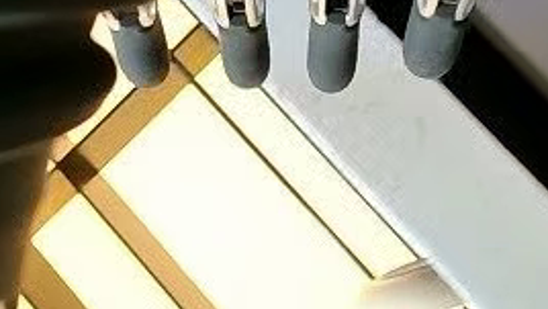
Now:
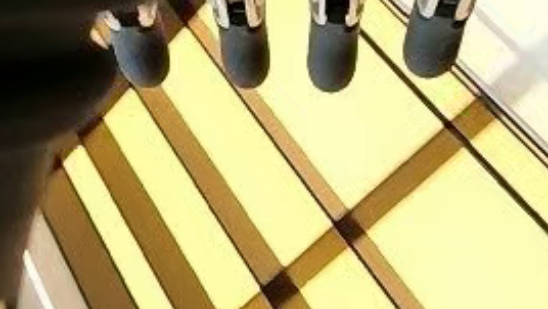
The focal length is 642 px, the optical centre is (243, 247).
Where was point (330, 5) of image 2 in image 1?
on the gripper
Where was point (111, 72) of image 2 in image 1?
on the gripper
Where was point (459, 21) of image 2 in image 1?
on the gripper
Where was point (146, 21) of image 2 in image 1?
on the gripper
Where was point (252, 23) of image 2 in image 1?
on the gripper
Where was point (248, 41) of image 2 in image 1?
on the gripper
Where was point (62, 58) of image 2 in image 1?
on the gripper
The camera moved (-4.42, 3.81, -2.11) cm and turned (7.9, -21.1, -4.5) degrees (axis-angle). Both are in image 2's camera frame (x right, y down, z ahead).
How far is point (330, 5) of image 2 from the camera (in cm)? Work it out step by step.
Match in image 1: it moves with the camera, so can't triangulate
Depth ≈ 15.9 cm
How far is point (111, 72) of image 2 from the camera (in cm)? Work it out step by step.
Match in image 1: it moves with the camera, so can't triangulate
Depth ≈ 6.7 cm
